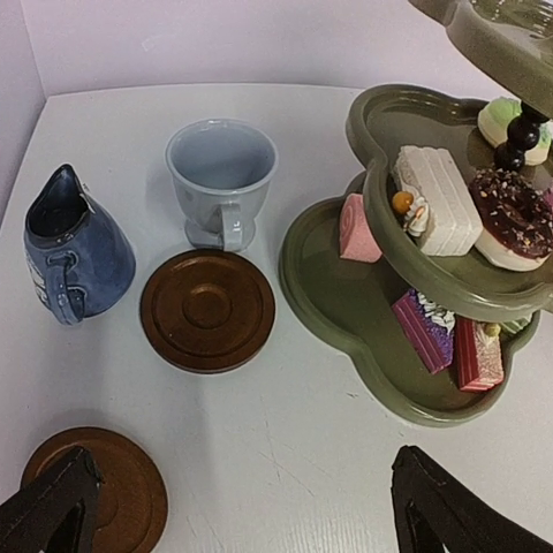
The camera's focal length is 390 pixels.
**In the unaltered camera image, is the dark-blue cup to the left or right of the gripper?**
Left.

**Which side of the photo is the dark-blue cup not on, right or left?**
Right.

